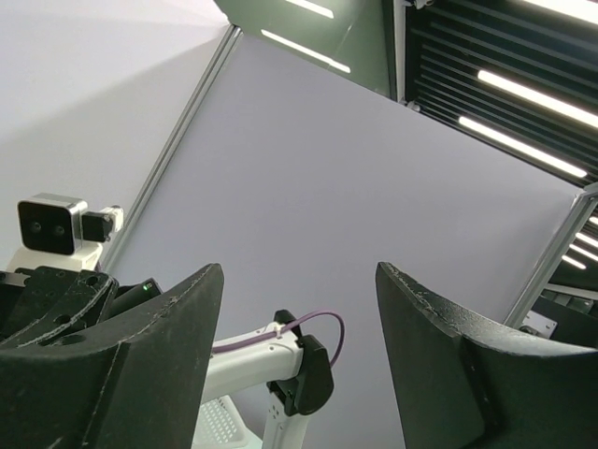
Which has the larger depth value, the point at x=209, y=235 or the point at x=495, y=346?
A) the point at x=209, y=235
B) the point at x=495, y=346

A) the point at x=209, y=235

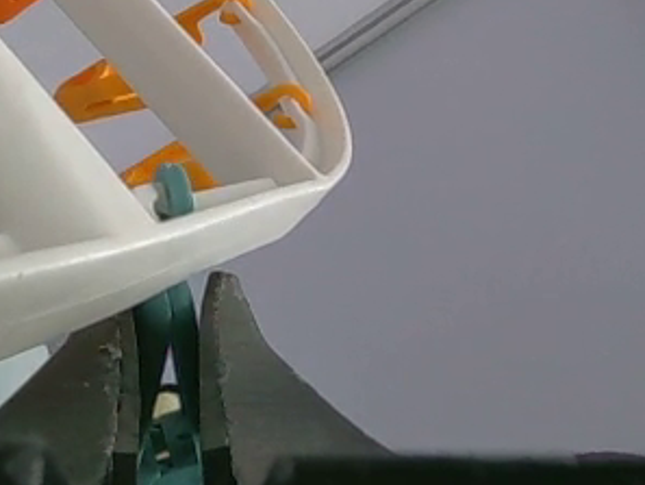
Which has the larger depth value, the point at x=268, y=336 or the point at x=222, y=401?
A) the point at x=268, y=336
B) the point at x=222, y=401

A) the point at x=268, y=336

